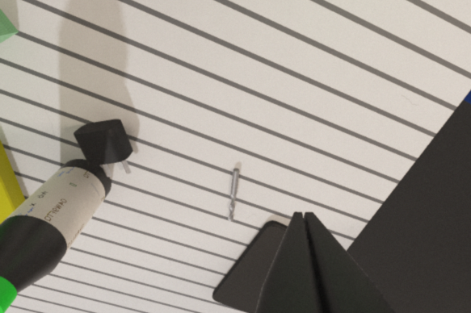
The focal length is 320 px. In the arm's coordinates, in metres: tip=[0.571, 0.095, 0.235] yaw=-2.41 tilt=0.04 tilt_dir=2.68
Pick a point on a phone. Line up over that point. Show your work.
Phone: at (250, 269)
Going straight down, the gripper lands at: (280, 102)
Error right in the picture ≈ -0.027 m
Error up in the picture ≈ -0.195 m
Picture right, in the arm's axes = (cos(yaw), sin(yaw)) = (cos(-2.41), sin(-2.41)) = (-0.744, -0.668)
Picture up, in the arm's axes = (-sin(yaw), cos(yaw)) = (0.668, -0.744)
Move = error right · picture right + error up · picture up = -0.027 · (-0.744, -0.668) + (-0.195) · (0.668, -0.744) = (-0.110, 0.163) m
New position = tip + move = (0.571, 0.095) + (-0.110, 0.163) = (0.461, 0.258) m
Distance to move = √((-0.110)² + 0.163²) = 0.197 m
Already lined up (within 0.02 m)? 0.197 ≥ 0.02, so no
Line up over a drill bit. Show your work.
Drill bit: at (233, 192)
Going straight down, the gripper lands at: (280, 102)
Error right in the picture ≈ -0.043 m
Error up in the picture ≈ -0.089 m
Picture right, in the arm's axes = (cos(yaw), sin(yaw)) = (cos(-2.41), sin(-2.41)) = (-0.744, -0.668)
Picture up, in the arm's axes = (-sin(yaw), cos(yaw)) = (0.668, -0.744)
Move = error right · picture right + error up · picture up = -0.043 · (-0.744, -0.668) + (-0.089) · (0.668, -0.744) = (-0.027, 0.095) m
New position = tip + move = (0.571, 0.095) + (-0.027, 0.095) = (0.544, 0.190) m
Distance to move = √((-0.027)² + 0.095²) = 0.099 m
Already lined up (within 0.02 m)? 0.099 ≥ 0.02, so no
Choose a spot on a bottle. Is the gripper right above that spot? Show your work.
Bottle: at (48, 226)
Going straight down, the gripper lands at: (280, 102)
Error right in the picture ≈ -0.169 m
Error up in the picture ≈ -0.064 m
Picture right, in the arm's axes = (cos(yaw), sin(yaw)) = (cos(-2.41), sin(-2.41)) = (-0.744, -0.668)
Picture up, in the arm's axes = (-sin(yaw), cos(yaw)) = (0.668, -0.744)
Move = error right · picture right + error up · picture up = -0.169 · (-0.744, -0.668) + (-0.064) · (0.668, -0.744) = (0.083, 0.161) m
New position = tip + move = (0.571, 0.095) + (0.083, 0.161) = (0.654, 0.256) m
Distance to move = √(0.083² + 0.161²) = 0.181 m
Lined up (within 0.02 m)? 0.181 ≥ 0.02, so no
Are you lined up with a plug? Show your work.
Plug: at (104, 143)
Going straight down, the gripper lands at: (280, 102)
Error right in the picture ≈ -0.145 m
Error up in the picture ≈ -0.027 m
Picture right, in the arm's axes = (cos(yaw), sin(yaw)) = (cos(-2.41), sin(-2.41)) = (-0.744, -0.668)
Picture up, in the arm's axes = (-sin(yaw), cos(yaw)) = (0.668, -0.744)
Move = error right · picture right + error up · picture up = -0.145 · (-0.744, -0.668) + (-0.027) · (0.668, -0.744) = (0.090, 0.117) m
New position = tip + move = (0.571, 0.095) + (0.090, 0.117) = (0.661, 0.212) m
Distance to move = √(0.090² + 0.117²) = 0.148 m
Lined up (within 0.02 m)? 0.148 ≥ 0.02, so no
